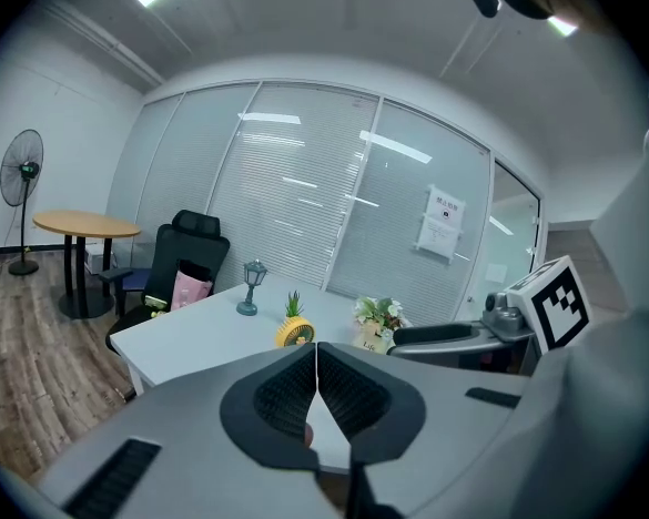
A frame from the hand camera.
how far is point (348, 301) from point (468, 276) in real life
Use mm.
1022mm

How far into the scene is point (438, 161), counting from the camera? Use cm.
109.2cm

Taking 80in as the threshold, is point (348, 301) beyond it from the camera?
no

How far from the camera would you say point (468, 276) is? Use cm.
113.5cm

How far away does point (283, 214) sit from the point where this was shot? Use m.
1.157m

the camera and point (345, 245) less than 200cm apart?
yes

